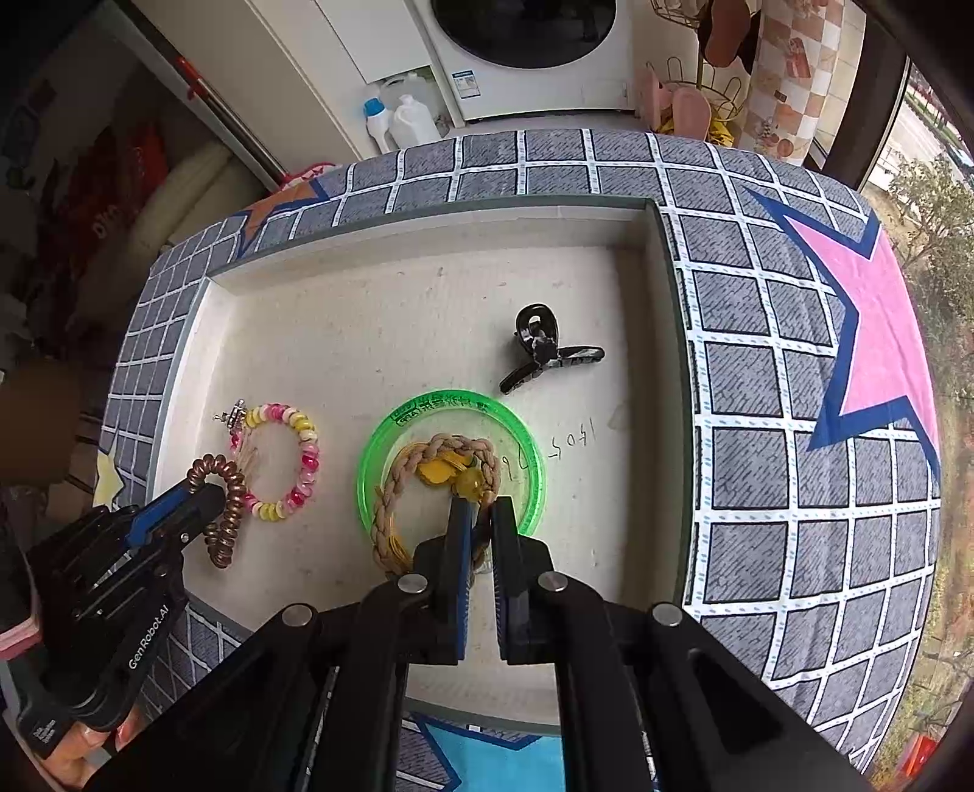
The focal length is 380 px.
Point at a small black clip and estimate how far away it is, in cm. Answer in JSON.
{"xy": [536, 334], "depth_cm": 14.2}
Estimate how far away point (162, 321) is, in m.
0.279
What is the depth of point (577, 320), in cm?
15.9
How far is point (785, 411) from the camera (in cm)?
12.5
